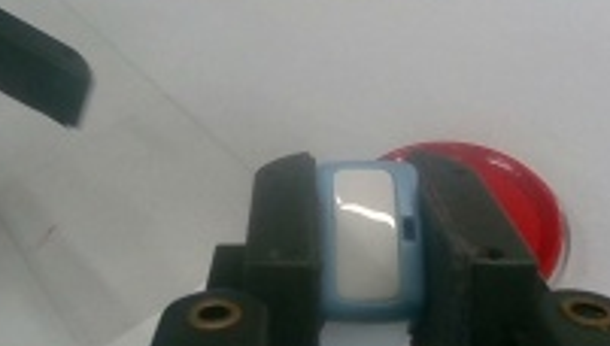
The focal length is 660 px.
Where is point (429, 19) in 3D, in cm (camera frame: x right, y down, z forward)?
(6.3, -7.8, 33.5)

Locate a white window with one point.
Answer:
(365,250)

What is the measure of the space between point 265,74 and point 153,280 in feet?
0.404

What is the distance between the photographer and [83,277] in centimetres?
24.7

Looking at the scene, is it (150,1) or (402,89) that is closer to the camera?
(402,89)

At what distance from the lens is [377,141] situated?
11.01 inches

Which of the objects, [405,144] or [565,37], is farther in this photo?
[565,37]

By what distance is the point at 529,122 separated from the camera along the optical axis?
0.276m

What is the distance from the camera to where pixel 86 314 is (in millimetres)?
236

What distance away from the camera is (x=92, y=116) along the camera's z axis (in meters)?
0.312

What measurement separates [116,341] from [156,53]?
0.169 metres

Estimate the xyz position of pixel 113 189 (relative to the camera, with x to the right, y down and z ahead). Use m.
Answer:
(-0.080, 0.007, 0.278)

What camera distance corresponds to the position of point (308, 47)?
1.086 feet

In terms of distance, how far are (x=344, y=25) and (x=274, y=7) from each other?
0.145 feet

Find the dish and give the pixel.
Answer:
[517,207]

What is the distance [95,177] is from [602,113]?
216 millimetres

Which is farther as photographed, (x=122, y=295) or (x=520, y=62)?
(x=520, y=62)

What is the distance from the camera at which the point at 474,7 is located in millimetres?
339

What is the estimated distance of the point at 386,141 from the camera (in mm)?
279
